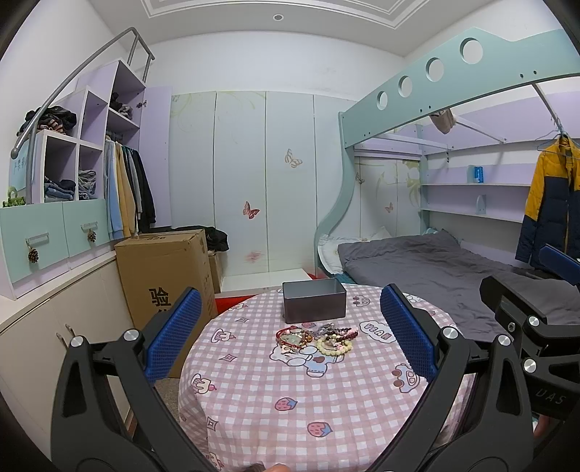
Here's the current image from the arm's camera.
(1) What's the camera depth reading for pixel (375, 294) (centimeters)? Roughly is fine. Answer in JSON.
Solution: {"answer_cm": 58}
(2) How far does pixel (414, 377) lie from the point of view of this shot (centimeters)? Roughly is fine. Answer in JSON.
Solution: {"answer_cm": 25}
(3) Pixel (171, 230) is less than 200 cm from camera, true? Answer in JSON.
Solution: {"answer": true}
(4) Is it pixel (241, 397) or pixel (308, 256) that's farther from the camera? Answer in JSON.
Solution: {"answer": "pixel (308, 256)"}
